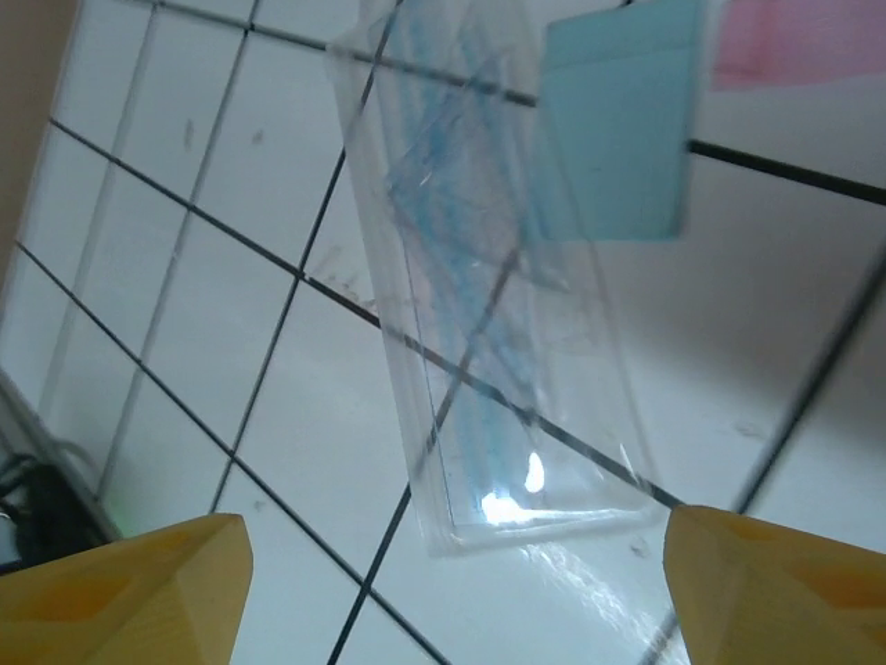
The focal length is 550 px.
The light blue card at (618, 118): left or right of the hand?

right

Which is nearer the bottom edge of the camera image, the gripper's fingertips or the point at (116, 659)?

the point at (116, 659)

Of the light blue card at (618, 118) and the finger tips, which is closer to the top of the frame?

the light blue card at (618, 118)

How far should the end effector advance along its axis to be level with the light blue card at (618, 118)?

approx. 0.126m

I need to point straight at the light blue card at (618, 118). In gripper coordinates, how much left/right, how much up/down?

0.056m right and 0.057m up

